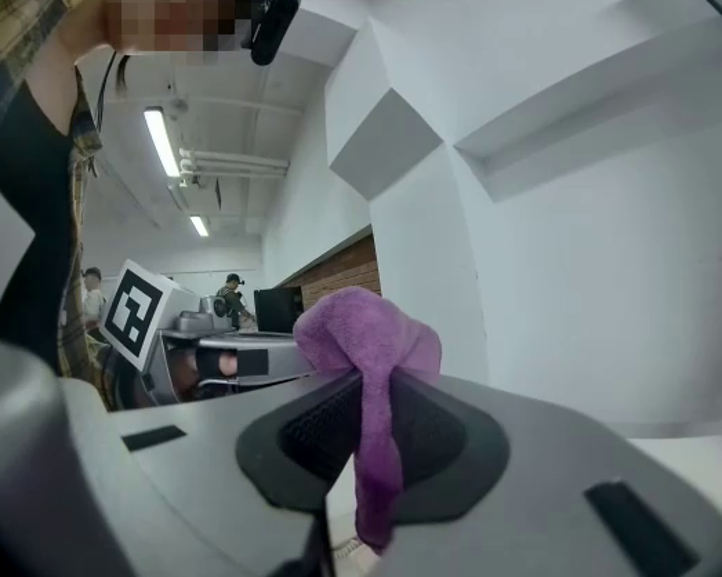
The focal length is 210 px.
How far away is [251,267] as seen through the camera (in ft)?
13.378

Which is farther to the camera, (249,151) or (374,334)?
(249,151)

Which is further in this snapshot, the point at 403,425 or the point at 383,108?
the point at 383,108

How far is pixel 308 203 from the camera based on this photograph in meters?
1.619

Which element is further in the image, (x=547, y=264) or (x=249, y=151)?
(x=249, y=151)

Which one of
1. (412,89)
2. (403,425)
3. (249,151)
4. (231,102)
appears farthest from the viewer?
(249,151)

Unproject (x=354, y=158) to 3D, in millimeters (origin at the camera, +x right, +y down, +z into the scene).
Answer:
(-29, -445, 632)

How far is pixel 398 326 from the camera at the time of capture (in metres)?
0.111

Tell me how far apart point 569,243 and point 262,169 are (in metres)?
2.801

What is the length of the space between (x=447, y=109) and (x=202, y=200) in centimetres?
352.3

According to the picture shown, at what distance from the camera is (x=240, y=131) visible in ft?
5.554

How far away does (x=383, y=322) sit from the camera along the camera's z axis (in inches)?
4.29

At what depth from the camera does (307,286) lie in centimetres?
231.1

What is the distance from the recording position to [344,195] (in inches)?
42.94

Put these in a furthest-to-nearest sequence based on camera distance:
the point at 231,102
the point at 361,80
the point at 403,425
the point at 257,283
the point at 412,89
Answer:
the point at 257,283 > the point at 231,102 > the point at 361,80 > the point at 412,89 > the point at 403,425

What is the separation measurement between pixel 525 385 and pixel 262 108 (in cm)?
262.6

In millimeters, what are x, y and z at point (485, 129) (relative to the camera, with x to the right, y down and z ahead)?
(309, -394, 379)

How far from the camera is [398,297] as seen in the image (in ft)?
2.304

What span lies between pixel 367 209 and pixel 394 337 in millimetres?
895

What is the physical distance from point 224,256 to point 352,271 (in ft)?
12.066

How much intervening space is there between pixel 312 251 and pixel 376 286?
717mm

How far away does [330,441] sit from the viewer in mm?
82

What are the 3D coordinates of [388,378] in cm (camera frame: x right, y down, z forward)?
(1.4, 4.7, 10.4)
